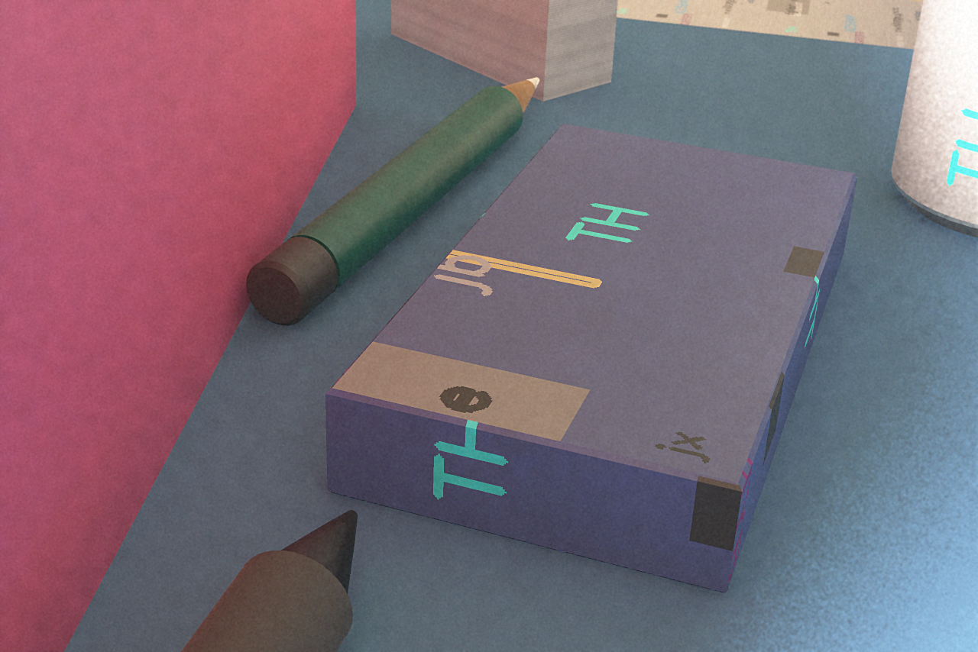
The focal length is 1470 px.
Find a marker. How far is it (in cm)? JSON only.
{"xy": [383, 205], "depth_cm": 31.2}
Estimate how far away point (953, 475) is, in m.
0.26
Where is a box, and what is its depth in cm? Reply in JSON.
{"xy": [603, 355], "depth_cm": 24.5}
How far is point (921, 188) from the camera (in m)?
0.34
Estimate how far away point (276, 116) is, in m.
0.31
